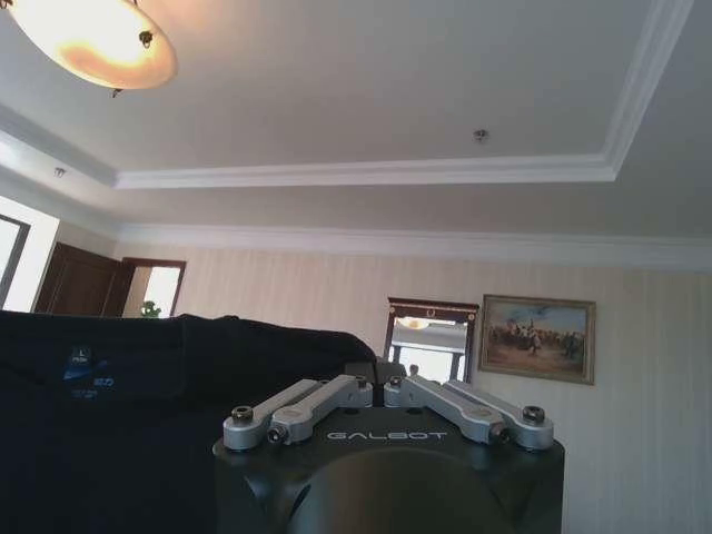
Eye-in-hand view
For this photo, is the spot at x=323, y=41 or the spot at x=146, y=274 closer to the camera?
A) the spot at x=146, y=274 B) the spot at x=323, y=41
B
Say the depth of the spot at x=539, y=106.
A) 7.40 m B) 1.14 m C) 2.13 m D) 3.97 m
C
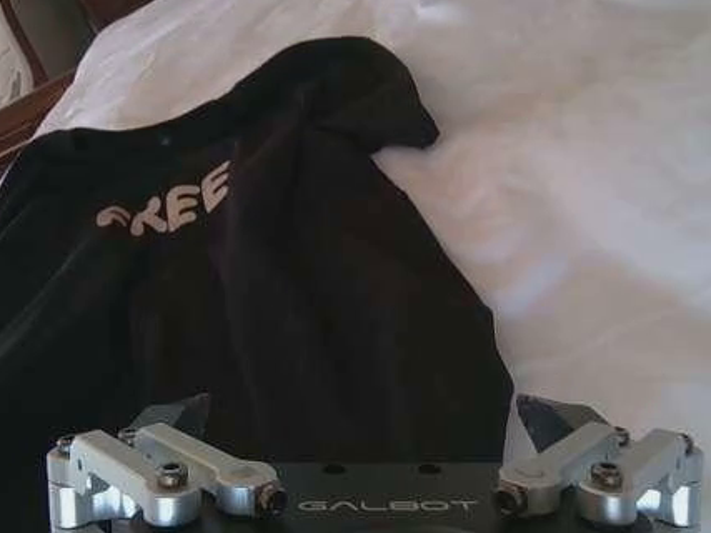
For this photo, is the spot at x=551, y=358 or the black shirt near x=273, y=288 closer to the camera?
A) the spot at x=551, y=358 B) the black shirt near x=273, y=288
A
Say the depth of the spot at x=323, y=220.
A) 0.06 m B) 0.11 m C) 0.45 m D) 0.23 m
C
